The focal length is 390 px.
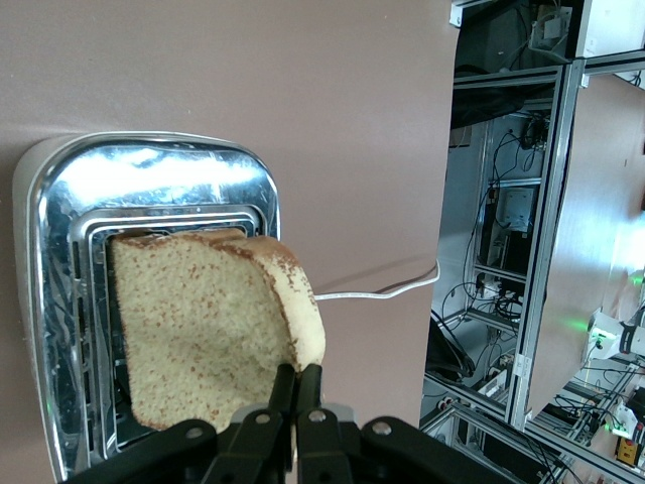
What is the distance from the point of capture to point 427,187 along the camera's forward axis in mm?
701

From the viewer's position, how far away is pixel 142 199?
22.0cm

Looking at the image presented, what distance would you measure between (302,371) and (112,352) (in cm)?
14.0

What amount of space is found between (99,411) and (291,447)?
164mm

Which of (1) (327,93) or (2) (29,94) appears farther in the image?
(1) (327,93)

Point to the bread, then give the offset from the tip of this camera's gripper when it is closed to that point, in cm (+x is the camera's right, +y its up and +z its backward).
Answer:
(206, 328), offset (-4.5, 2.0, -1.9)

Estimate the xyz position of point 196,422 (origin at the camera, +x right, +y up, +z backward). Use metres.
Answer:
(-0.037, -0.051, -0.111)

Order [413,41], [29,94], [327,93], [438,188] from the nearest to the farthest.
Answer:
[29,94], [327,93], [413,41], [438,188]

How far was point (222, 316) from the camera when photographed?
0.573ft

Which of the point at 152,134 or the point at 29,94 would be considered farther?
the point at 29,94

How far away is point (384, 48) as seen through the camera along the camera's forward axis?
57.0 centimetres

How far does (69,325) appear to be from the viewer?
0.692ft

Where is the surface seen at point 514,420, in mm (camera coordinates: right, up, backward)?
(676, -632, -1378)

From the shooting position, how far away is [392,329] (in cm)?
71.3

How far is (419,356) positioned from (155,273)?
2.278 ft

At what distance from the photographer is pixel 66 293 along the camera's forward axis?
8.12 inches

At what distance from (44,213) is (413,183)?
56.9 cm

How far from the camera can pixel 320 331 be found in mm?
159
